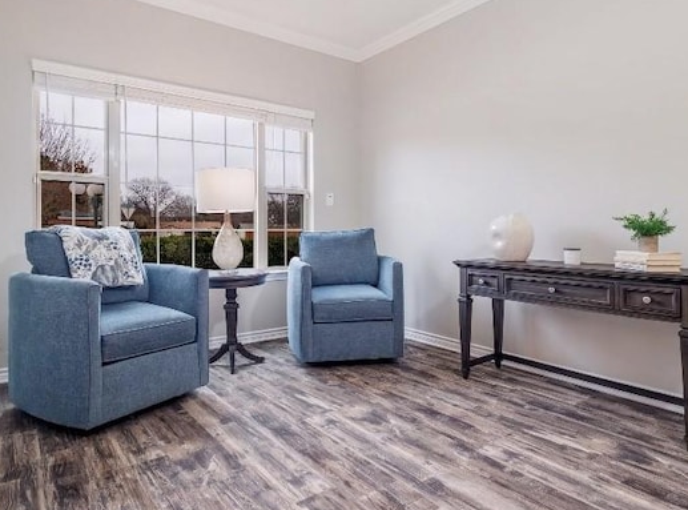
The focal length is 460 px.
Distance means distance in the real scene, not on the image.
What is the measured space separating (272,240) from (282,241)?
103 millimetres

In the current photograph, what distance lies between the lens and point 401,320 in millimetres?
3181

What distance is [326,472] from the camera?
70.7 inches

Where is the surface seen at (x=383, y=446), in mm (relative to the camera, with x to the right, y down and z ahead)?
(167, 816, 2015)

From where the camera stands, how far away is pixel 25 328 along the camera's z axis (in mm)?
2148

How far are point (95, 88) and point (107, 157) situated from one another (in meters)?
0.45

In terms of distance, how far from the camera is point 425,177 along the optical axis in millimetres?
3749

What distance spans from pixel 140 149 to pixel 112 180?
316 mm

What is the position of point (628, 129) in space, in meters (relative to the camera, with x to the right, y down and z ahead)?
(1.55, -0.68, 2.59)

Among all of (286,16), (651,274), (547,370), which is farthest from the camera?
(286,16)

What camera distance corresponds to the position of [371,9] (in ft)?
11.4

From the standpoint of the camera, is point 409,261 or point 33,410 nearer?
point 33,410

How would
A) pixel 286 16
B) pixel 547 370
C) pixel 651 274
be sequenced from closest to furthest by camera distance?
pixel 651 274 < pixel 547 370 < pixel 286 16

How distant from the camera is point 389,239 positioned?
13.5ft

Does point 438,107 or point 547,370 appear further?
point 438,107

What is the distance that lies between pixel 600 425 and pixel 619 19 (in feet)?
7.06

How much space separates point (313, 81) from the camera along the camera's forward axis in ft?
13.3

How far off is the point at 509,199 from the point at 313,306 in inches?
59.1

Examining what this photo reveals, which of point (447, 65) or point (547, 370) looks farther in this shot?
point (447, 65)

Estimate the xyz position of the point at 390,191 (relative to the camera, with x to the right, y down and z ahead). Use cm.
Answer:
(40, -56, 407)

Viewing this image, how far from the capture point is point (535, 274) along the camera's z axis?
2.53 meters

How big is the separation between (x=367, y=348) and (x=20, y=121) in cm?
260

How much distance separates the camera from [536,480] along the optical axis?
177 centimetres
